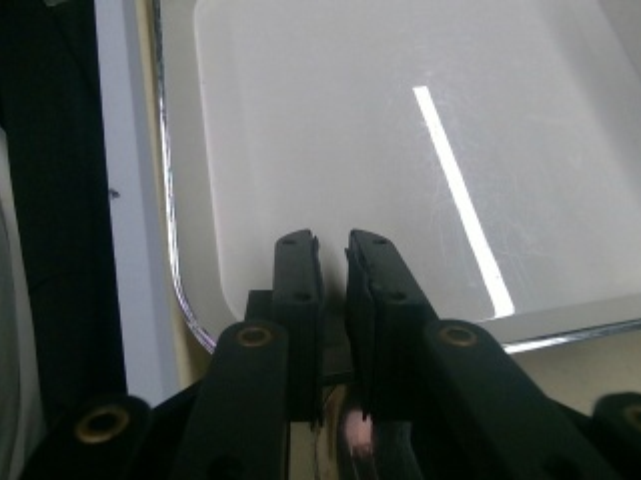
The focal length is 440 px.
(1) Estimate how far from the lens pixel [153, 139] is. Give it in cm. No need to be exact.
Solution: Around 13 centimetres
(2) Tell me which of pixel [65, 185] and pixel [211, 23] is more distant from the lens.
Solution: Pixel [65, 185]
(3) What's the camera's distance to pixel [629, 299], in cm? No need to be exact.
Solution: Around 13 centimetres
(4) how far away is pixel [53, 133] from the camera in this shot
Give it in cm. No need to be exact.
Solution: Around 22 centimetres
